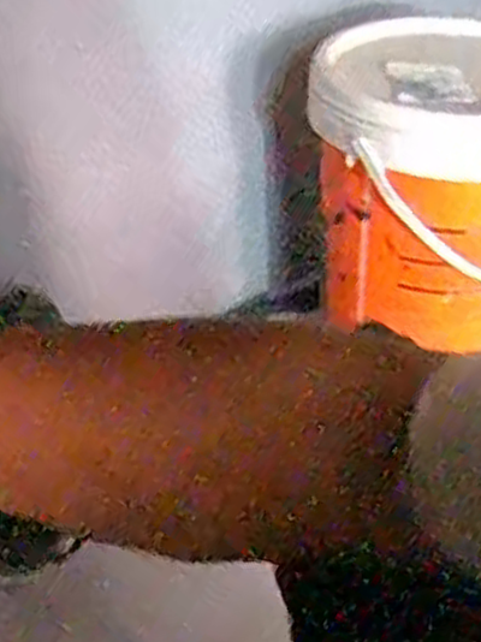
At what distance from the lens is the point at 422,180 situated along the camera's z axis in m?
0.90

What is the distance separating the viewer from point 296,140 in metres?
0.97

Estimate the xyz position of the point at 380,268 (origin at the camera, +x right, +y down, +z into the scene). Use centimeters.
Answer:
(15.5, -5.8, 100.4)

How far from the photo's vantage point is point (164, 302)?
1248 millimetres

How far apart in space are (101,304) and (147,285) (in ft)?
0.25

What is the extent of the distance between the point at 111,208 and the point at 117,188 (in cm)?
3.2

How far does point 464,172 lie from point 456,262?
0.09 metres

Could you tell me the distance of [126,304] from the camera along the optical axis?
4.118 ft

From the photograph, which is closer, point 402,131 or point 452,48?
point 402,131

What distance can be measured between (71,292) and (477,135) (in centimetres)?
60.6

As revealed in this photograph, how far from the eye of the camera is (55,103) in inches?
43.96

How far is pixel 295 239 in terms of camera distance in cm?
107.8

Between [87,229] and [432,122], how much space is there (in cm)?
51.0

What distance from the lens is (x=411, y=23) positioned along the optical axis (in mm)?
1106

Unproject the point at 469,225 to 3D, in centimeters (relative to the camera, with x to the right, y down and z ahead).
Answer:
(23.4, -9.8, 92.5)

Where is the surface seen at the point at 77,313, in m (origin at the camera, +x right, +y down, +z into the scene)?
(-0.223, -0.009, 1.271)

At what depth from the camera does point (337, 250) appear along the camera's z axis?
1038 millimetres

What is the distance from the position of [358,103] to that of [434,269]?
0.19 meters

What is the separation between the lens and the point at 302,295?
3.710ft
